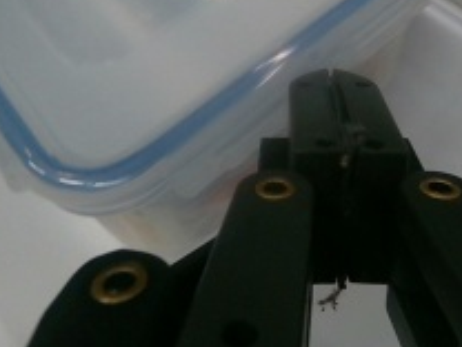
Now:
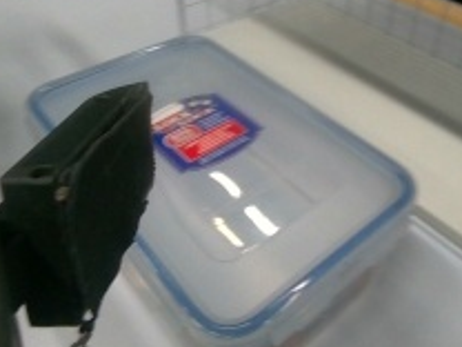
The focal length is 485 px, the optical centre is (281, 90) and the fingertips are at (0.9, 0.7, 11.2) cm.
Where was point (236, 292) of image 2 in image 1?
[113, 113]
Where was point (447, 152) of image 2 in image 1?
out of view
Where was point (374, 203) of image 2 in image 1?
out of view
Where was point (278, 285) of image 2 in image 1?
[187, 98]
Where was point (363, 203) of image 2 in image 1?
out of view
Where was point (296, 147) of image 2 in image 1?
out of view
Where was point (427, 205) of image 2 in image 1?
out of view
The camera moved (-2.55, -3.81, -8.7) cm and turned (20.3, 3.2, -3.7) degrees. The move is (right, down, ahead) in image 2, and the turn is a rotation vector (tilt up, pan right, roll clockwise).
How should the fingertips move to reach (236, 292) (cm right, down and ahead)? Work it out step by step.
Same point in image 1: (113, 113)
Lens distortion: small
With the camera's turn undone = (113, 113) rotated by (-20.3, -3.2, 3.7) degrees = (59, 285)
Shift in x = 59 - 236 = -177 px
Pixels from centre = 59 - 281 = -222 px
Depth = (focal length · move right - pixels from centre · move ahead) / shift = (485 · (-2.55) - (-222) · (-8.7)) / (-177) = (-1236.75 - 1931.4) / (-177) = -3168.15 / (-177) = 17.9 cm
Right of the camera = (x - centre x) · depth / focal length = (236 - 281) · 17.9 / 485 = -1.7 cm
Down from the camera = (y - centre y) · depth / focal length = (292 - 90) · 17.9 / 485 = 7.5 cm
From the fingertips = (right, down, depth) - fingertips = (-1.7, 7.5, 17.9) - (0.9, 0.7, 11.2) = (-2.6, 6.8, 6.7) cm
Would the fingertips close on that exact spot? no
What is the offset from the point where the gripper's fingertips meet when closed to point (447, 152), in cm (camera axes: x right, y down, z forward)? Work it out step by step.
Same point in image 1: out of view, so can't triangulate
Depth by eye ≈ 32.8 cm
Right of the camera = (x - centre x) · depth / focal length = (447 - 281) · 32.8 / 485 = 11.2 cm
Down from the camera = (y - centre y) · depth / focal length = (152 - 90) · 32.8 / 485 = 4.2 cm
From the fingertips = (right, down, depth) - fingertips = (11.2, 4.2, 32.8) - (0.9, 0.7, 11.2) = (10.3, 3.5, 21.6) cm
Would the fingertips close on that exact spot? no
